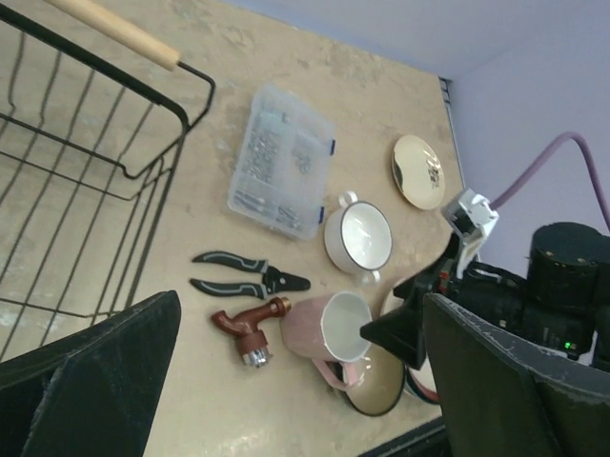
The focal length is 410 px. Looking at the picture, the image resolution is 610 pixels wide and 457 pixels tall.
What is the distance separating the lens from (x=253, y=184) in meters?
0.554

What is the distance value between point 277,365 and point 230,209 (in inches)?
8.66

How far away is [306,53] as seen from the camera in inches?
28.24

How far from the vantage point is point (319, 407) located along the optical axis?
0.576m

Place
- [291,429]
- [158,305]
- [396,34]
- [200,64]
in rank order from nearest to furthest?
[158,305], [291,429], [200,64], [396,34]

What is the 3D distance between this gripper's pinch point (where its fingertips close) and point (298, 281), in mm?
447

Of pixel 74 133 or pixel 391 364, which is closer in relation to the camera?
pixel 74 133

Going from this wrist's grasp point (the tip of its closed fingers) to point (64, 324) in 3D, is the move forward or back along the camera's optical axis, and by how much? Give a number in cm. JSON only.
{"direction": "forward", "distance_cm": 27.8}

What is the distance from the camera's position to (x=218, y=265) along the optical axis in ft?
1.762

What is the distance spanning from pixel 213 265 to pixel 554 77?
0.770 meters

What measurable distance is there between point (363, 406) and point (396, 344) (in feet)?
0.604

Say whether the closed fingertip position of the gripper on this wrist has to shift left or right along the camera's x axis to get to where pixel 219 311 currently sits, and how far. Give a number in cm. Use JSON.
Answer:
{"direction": "left", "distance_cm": 10.2}

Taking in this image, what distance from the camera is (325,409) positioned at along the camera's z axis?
1.905 ft

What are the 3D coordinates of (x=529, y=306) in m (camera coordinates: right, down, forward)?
(0.203, 0.070, 0.361)

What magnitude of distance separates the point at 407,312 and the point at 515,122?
67.4 cm

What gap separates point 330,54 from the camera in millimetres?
754

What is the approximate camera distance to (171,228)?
51.3 centimetres

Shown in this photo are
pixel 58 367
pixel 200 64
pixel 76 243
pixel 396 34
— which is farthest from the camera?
pixel 396 34

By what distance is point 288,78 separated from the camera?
0.681 meters

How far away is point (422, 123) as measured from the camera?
87.4 centimetres

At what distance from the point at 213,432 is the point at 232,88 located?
1.532 feet

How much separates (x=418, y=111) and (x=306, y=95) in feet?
1.003

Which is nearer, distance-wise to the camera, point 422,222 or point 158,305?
point 158,305

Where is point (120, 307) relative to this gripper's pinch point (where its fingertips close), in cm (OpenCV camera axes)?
(-20.2, 6.3, 31.2)

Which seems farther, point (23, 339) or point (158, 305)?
point (23, 339)

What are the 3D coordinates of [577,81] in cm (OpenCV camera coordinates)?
(53.1, -28.7, 77.5)

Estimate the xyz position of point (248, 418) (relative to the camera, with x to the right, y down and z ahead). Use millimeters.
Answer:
(-71, 239, 515)
